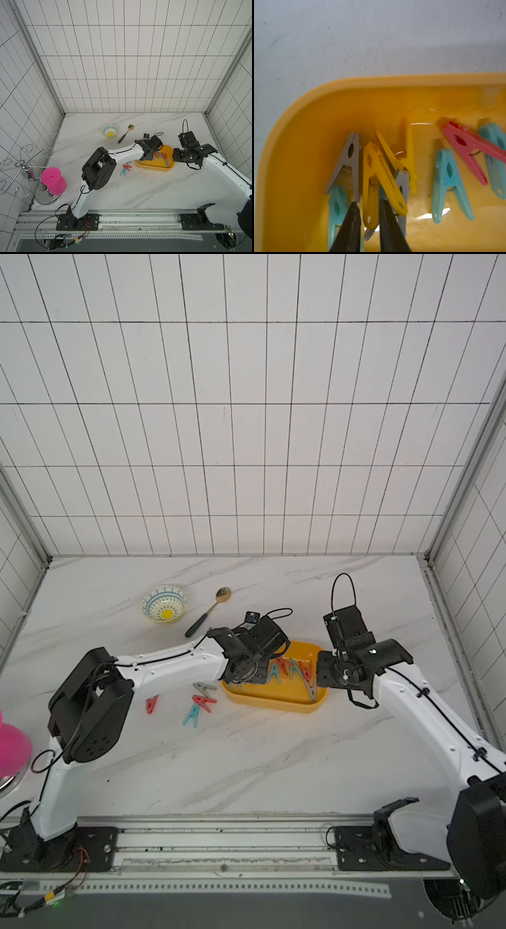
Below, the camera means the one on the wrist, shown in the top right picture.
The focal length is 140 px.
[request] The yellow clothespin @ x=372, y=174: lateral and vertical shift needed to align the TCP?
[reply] 0.6 cm to the right, then 1.0 cm up
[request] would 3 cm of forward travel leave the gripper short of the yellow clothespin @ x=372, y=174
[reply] No
